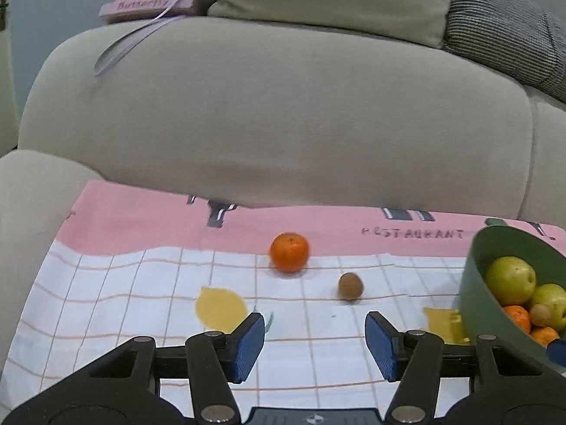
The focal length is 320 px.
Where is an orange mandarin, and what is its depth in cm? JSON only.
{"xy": [288, 251], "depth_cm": 33.9}
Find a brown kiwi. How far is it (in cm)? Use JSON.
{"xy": [350, 286], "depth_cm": 32.3}
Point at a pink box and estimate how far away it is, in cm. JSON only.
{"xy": [148, 5], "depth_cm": 40.4}
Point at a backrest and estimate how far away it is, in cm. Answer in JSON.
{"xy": [291, 117], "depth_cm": 44.2}
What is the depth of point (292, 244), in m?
0.341
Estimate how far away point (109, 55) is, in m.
0.374
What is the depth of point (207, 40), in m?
0.401
